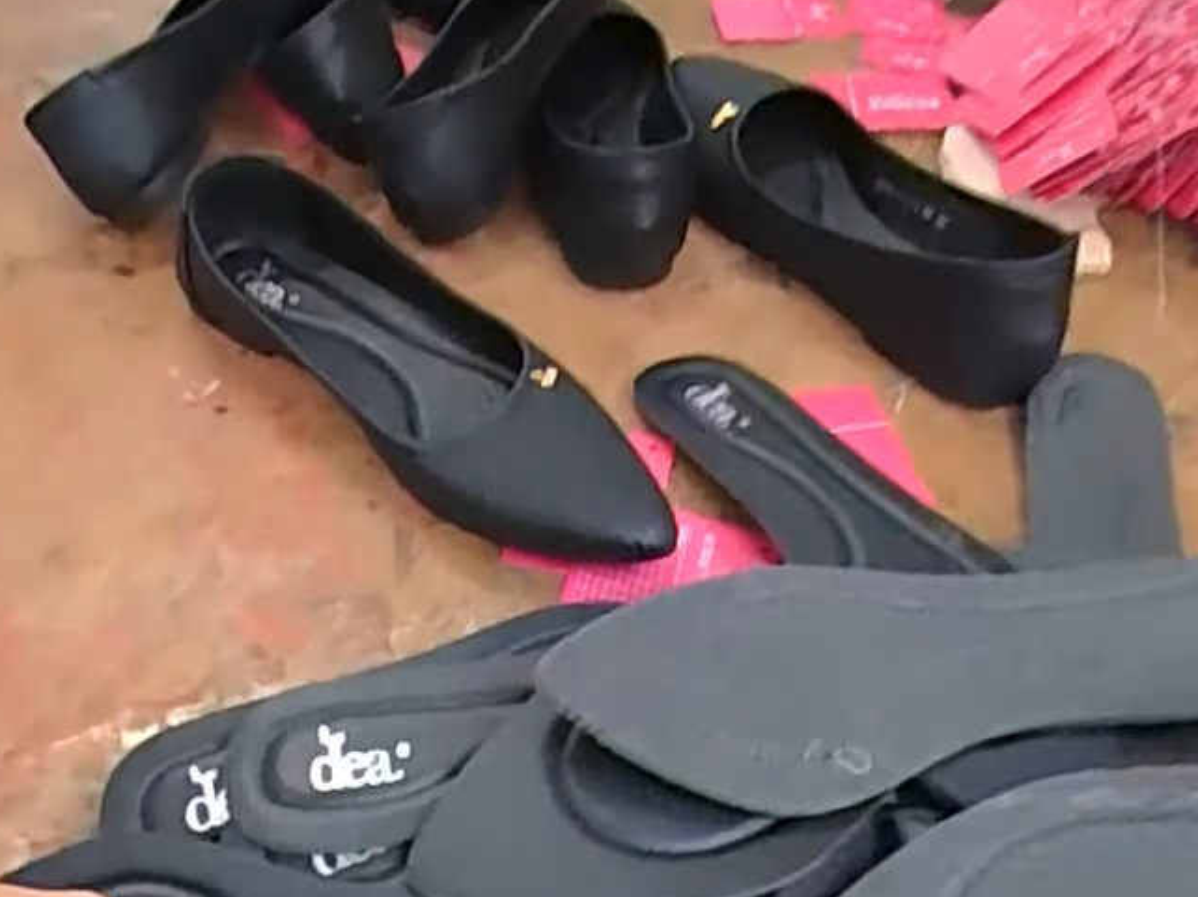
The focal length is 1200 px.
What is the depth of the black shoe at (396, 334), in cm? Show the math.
Edges: (188, 183), (652, 561)
Physical span across the view ≈ 24.4 cm
Apparent span = √((652 − 188)² + (561 − 183)²) = 598 px
Distance = focal length × physical span ÷ apparent span = 1200 × 24.4 ÷ 598 = 49.0 cm
